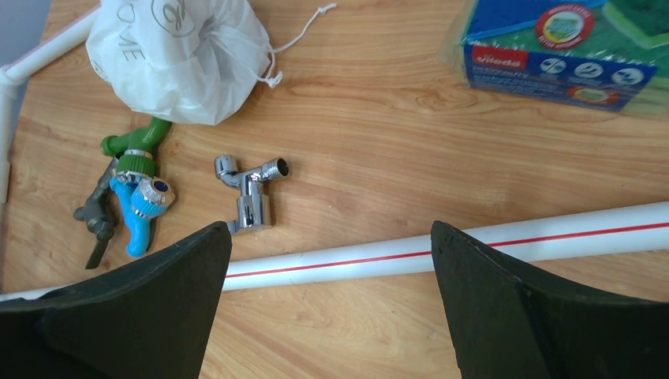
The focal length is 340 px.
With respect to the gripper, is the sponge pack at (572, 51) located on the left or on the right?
Measured against the claw, the sponge pack at (572, 51) lies right.
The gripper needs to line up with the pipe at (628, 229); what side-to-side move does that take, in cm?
The sideways correction needed to align the end effector with the pipe at (628, 229) is 17 cm right.
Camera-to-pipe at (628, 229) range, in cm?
The range from the camera to the pipe at (628, 229) is 19 cm.
